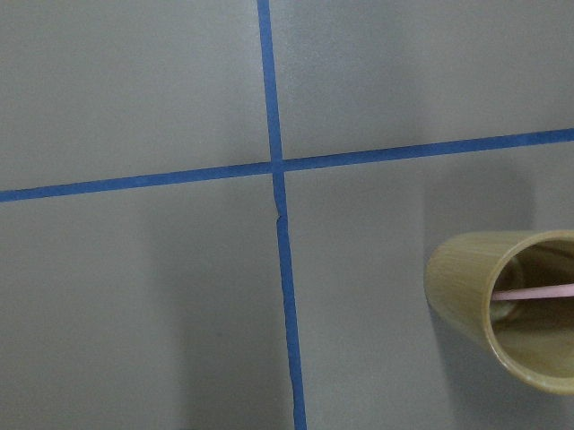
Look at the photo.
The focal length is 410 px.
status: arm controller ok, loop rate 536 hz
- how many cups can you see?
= just one
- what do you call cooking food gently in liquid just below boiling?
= simmering
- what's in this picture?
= a tan cup with a thin pink stick in it lies on its side on a grey surface marked with crossing blue lines.
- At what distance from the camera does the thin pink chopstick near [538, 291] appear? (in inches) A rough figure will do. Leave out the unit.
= 10
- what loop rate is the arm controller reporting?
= 536 hz
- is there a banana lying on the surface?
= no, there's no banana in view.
